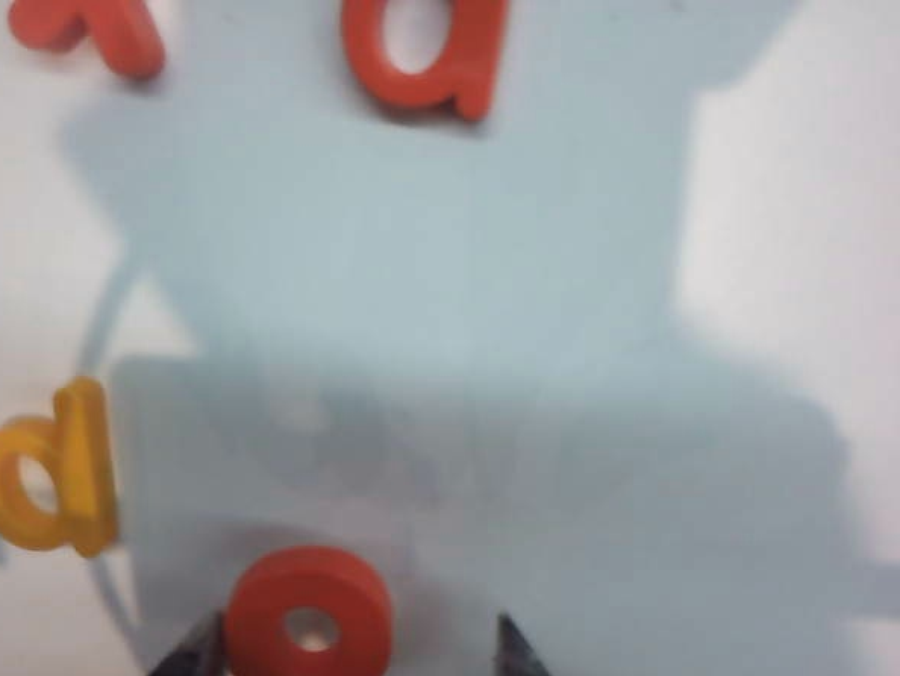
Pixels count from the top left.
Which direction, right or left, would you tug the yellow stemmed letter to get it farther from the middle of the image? Left
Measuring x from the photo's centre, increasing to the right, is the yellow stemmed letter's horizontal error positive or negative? Negative
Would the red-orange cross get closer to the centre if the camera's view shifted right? No
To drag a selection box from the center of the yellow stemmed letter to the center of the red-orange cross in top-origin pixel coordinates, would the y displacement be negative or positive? Negative
